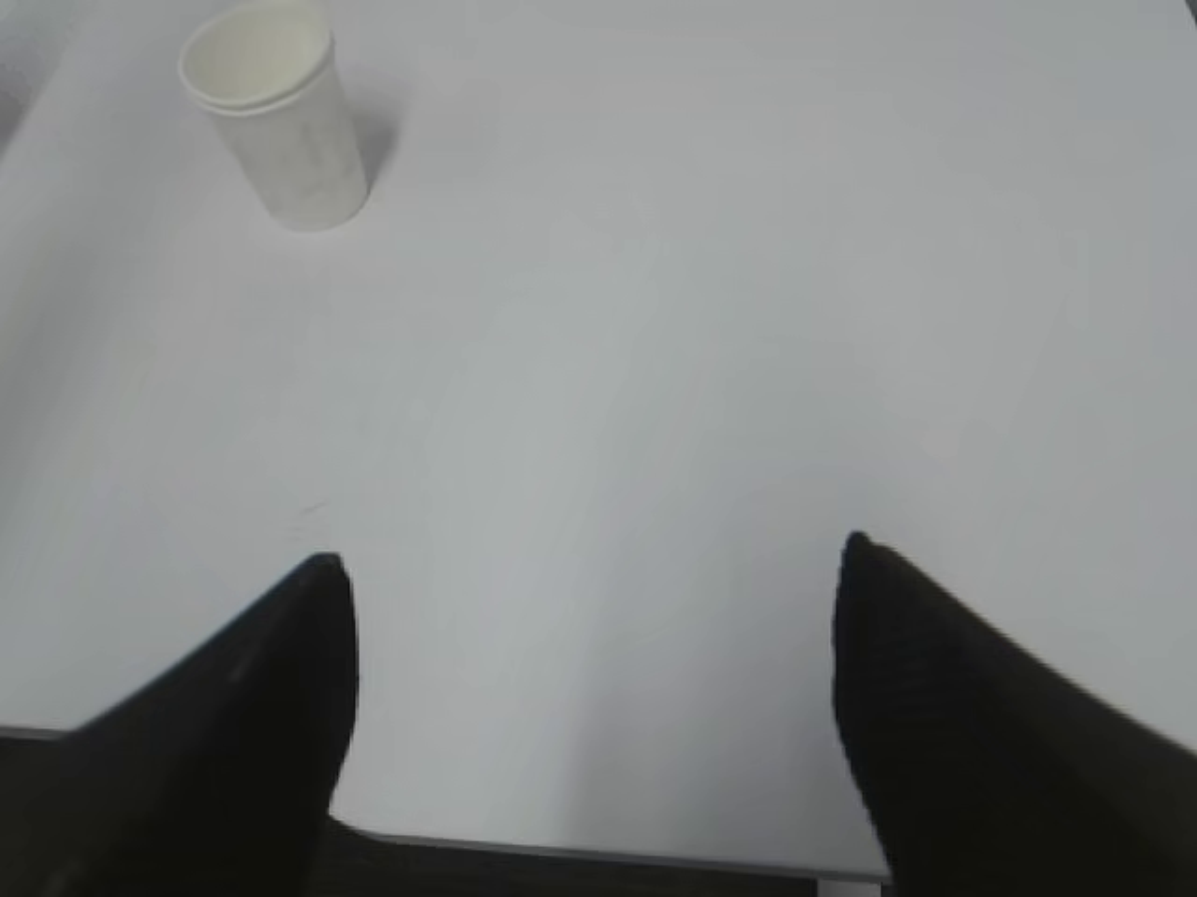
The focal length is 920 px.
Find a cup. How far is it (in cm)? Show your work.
Position in the image: (277, 113)
Edge pixels: (218, 131), (345, 101)
Size in pixels = √((345 - 218)² + (131 - 101)²) = 130 px
Actual size ≈ 6.0 cm
Distance from the camera = focal length · actual size / size in pixels = 920 · 6.0 / 130 = 42.5 cm
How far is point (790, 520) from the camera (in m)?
0.37
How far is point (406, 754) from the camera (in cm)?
32.8
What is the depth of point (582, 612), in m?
0.35
